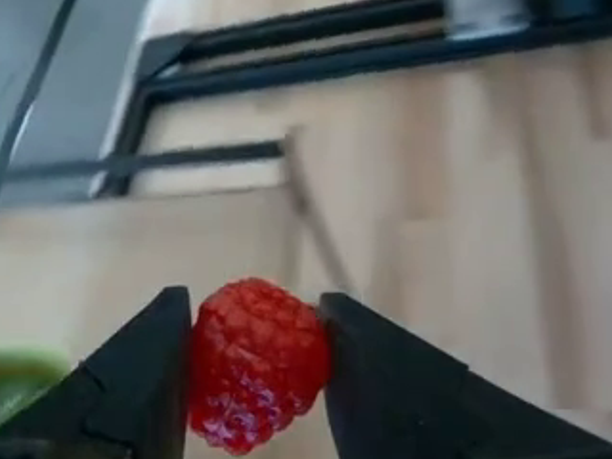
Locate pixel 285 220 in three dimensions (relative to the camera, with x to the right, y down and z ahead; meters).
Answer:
(-0.011, -0.004, 0.306)

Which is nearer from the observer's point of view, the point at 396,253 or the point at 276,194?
the point at 276,194

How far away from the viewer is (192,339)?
96 mm

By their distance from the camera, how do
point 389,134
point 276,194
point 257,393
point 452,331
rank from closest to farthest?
1. point 257,393
2. point 276,194
3. point 452,331
4. point 389,134

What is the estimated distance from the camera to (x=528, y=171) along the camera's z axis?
0.460m

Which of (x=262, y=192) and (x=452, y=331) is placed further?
(x=452, y=331)

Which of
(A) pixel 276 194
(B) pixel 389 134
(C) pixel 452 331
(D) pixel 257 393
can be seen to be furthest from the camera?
(B) pixel 389 134

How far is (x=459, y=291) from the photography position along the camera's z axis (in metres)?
0.425

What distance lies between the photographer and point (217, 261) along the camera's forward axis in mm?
303

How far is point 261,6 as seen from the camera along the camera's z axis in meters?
0.629

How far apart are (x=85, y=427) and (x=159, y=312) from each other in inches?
1.39

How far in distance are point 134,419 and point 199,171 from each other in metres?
0.489

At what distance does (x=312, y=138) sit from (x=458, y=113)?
4.49 inches

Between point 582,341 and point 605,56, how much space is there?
0.750ft

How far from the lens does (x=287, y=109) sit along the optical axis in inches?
21.67

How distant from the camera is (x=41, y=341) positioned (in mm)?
302

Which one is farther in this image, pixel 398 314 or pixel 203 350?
pixel 398 314

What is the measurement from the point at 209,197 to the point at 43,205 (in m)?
0.112

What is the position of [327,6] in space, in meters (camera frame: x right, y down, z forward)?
(0.020, -0.216, 0.604)

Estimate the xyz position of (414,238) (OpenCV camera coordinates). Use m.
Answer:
(0.073, 0.006, 0.453)

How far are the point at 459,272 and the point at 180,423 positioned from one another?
0.364 metres

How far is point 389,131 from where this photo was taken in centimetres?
51.0

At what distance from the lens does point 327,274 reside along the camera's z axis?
454mm
